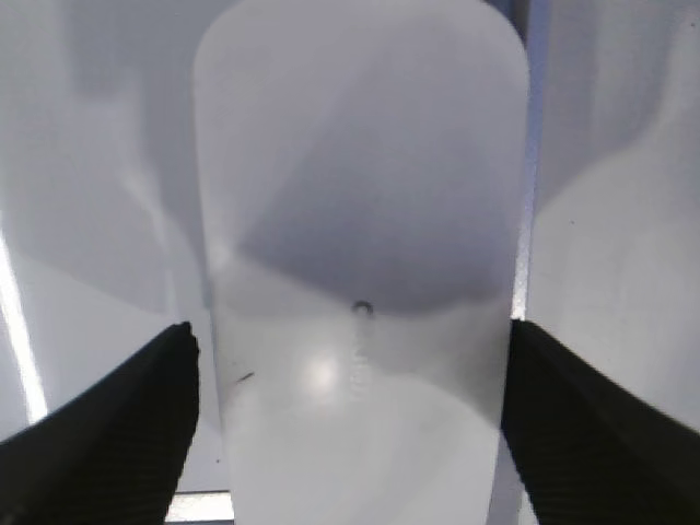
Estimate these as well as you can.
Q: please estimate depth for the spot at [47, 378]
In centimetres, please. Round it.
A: 15 centimetres
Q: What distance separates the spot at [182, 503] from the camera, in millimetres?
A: 162 millimetres
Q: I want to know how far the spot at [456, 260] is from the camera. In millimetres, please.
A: 104 millimetres
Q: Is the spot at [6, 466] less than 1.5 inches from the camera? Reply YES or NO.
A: NO
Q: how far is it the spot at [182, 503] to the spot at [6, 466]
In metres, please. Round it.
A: 0.11 metres
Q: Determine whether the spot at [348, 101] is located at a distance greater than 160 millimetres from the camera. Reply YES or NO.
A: NO
